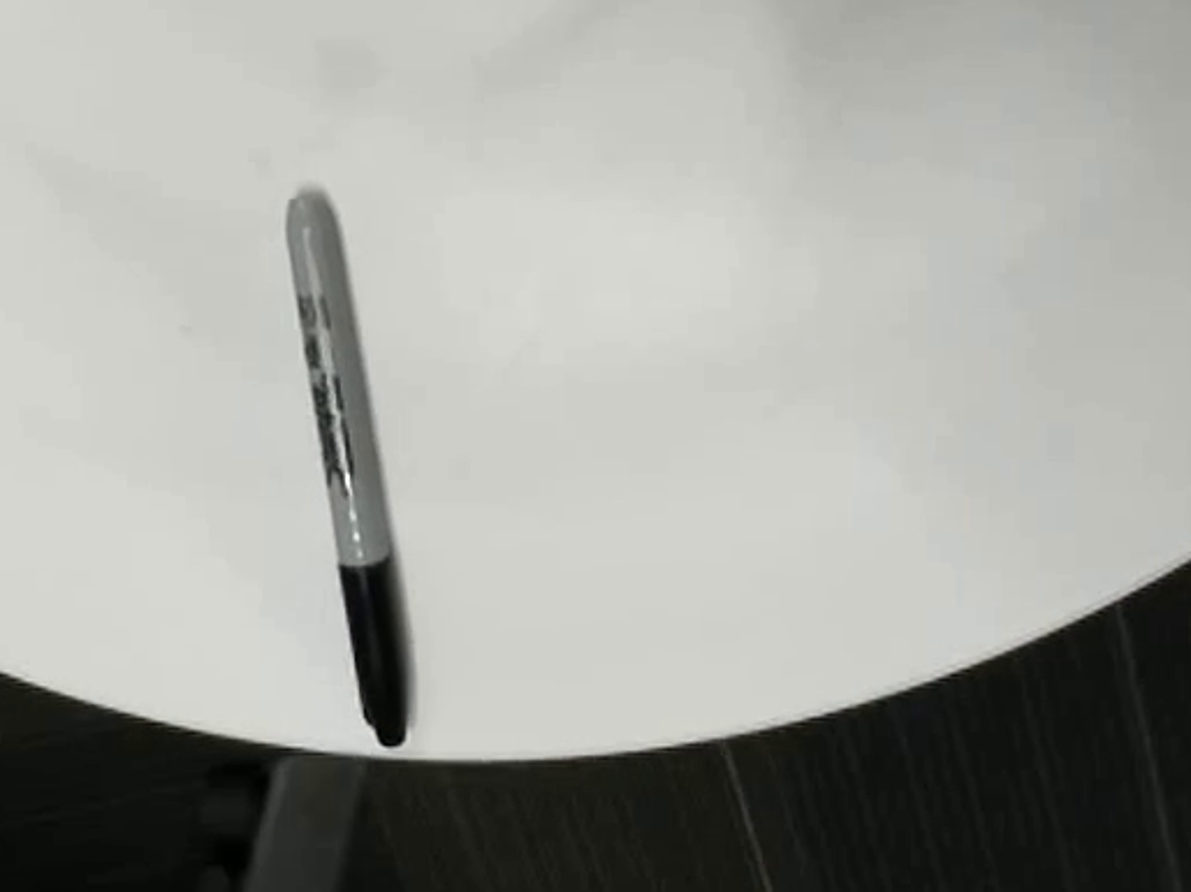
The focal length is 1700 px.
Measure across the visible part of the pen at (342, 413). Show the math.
Actual size: about 13.8 cm
Edge pixels: (307, 188), (395, 744)
Size in the image = sqrt((395 - 307)^2 + (744 - 188)^2) = 563 px
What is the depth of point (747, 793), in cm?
127.4
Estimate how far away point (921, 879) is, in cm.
128.0
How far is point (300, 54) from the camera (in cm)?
36.7
